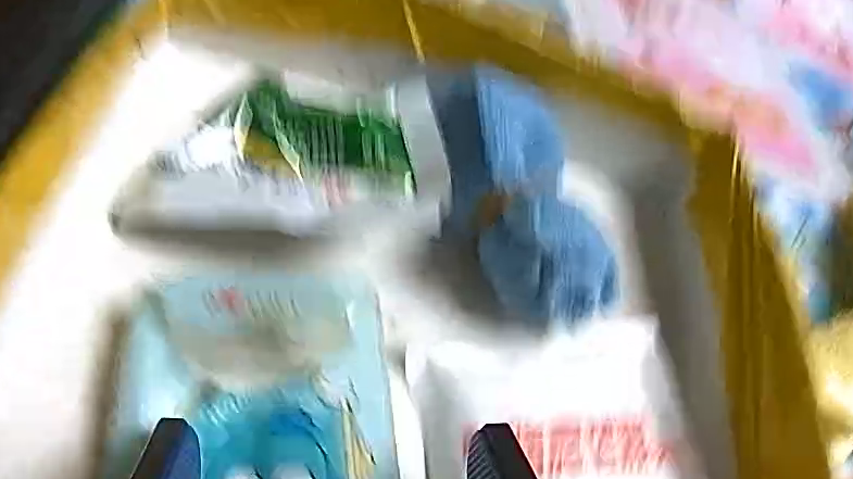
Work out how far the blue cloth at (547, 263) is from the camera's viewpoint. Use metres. The camera is 0.149 m from the blue cloth at (547, 263).
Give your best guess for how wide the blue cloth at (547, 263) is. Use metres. Just about 0.034 m.
